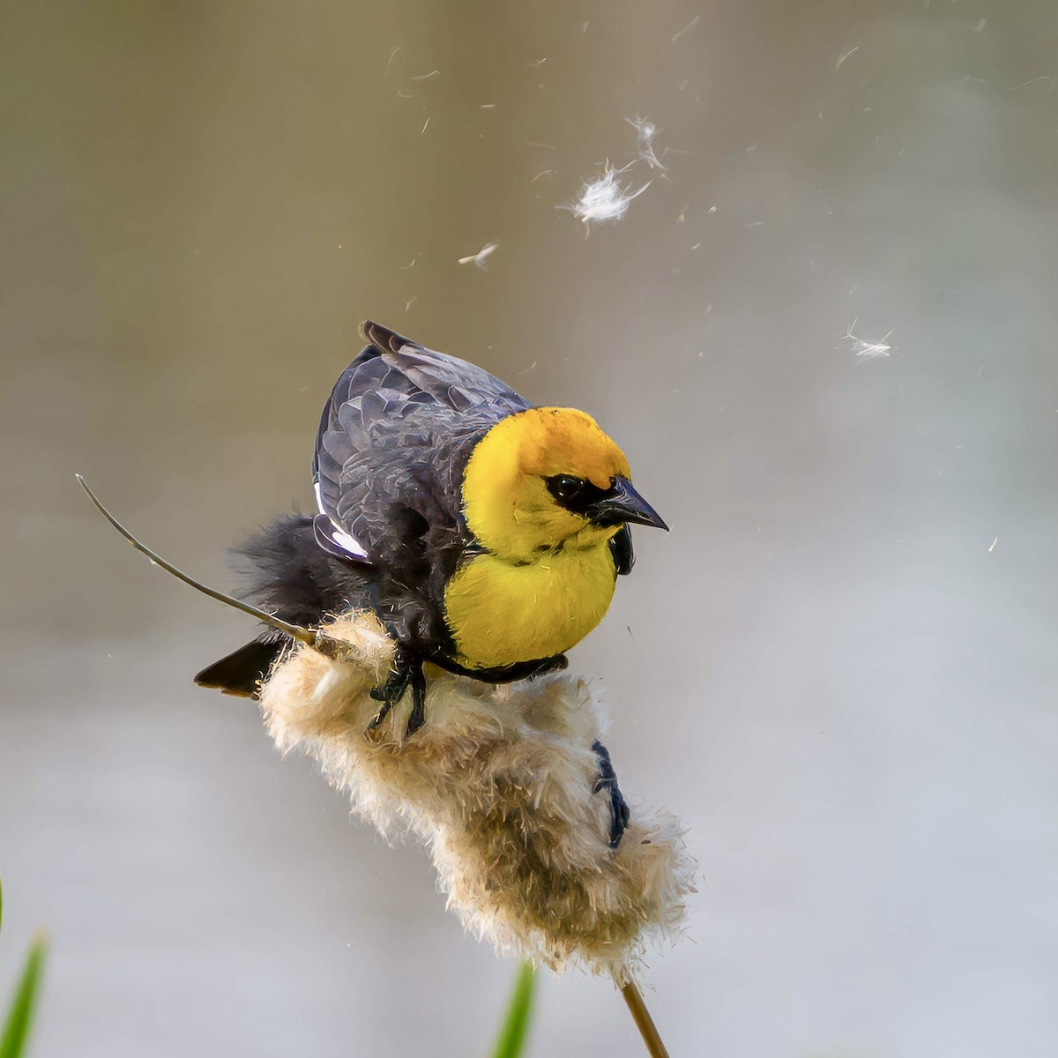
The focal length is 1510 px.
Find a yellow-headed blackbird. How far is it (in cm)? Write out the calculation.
Location: (450, 525)
Endpoints: (250, 560), (636, 492)
Span in pixels = √((636 - 250)² + (560 - 492)²) = 392 px
Physical span ≈ 10.1 cm
Depth = focal length · physical span / span in pixels = 1510 · 10.1 / 392 = 38.9 cm
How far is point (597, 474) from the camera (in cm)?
36.5
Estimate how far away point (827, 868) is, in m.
0.549
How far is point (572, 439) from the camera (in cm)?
36.6
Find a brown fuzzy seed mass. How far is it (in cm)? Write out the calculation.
Location: (493, 800)
Endpoints: (290, 651), (677, 935)
Span in pixels = √((677 - 290)² + (935 - 651)²) = 480 px
Physical span ≈ 11.9 cm
Depth = focal length · physical span / span in pixels = 1510 · 11.9 / 480 = 37.4 cm
